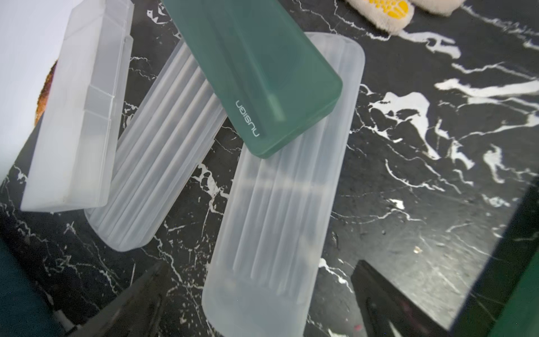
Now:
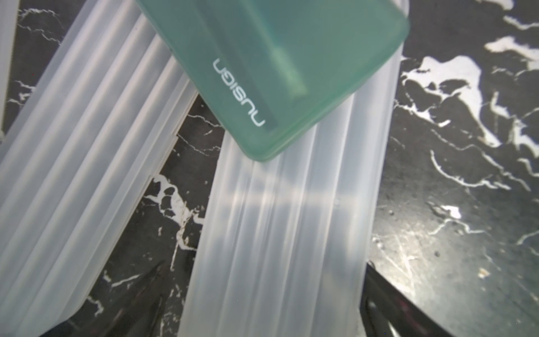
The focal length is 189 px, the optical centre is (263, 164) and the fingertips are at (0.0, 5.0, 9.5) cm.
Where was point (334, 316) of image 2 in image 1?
[305, 264]
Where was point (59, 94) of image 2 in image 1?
[150, 111]
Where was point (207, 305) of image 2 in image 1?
[227, 248]
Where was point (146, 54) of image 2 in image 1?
[200, 89]
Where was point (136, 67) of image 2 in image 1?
[193, 97]
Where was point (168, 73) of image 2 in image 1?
[212, 101]
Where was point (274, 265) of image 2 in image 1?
[270, 227]
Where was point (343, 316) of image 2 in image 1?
[311, 264]
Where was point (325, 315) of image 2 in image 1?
[299, 262]
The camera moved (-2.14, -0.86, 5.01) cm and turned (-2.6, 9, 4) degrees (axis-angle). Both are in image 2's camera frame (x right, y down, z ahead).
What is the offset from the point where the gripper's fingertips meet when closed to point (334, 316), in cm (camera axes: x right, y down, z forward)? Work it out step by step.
In image 1: (305, 264)
Lens distortion: small
Corrected for the turn = (305, 264) rotated by (2.6, -9, -4) degrees = (280, 249)
Shift in y = 249 − 316 = -67 px
Pixels from centre = 249 − 164 = 85 px
Depth = (focal length × move down − pixels from centre × move ahead) ÷ shift = (189 × (-0.86) − 85 × 5.01) ÷ (-67) = (-162.54 − 425.85) ÷ (-67) = -588.39 ÷ (-67) = 8.8 cm
Right of the camera ≈ 3.3 cm
Down from the camera ≈ 6.7 cm
From the fingertips = (right, down, depth) − fingertips = (3.3, 6.7, 8.8) − (0.0, 5.0, 9.5) = (3.3, 1.7, -0.7) cm
Is that point where the fingertips would close? maybe
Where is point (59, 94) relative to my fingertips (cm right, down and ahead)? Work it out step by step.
In image 1: (150, 111)
Lens distortion: small
Corrected for the turn = (150, 111) rotated by (2.6, -9, -4) degrees = (99, 105)
Shift in x = 99 − 59 = 40 px
Pixels from centre = 99 − 263 = -164 px
Depth = (focal length × move right − pixels from centre × move ahead) ÷ shift = (189 × (-2.14) − (-164) × 5.01) ÷ 40 = (-404.46 − (-821.64)) ÷ 40 = 417.18 ÷ 40 = 10.4 cm
Right of the camera ≈ -11.3 cm
Down from the camera ≈ -3.6 cm
From the fingertips = (right, down, depth) − fingertips = (-11.3, -3.6, 10.4) − (0.0, 5.0, 9.5) = (-11.3, -8.6, 0.9) cm
Is that point where the fingertips would close? no
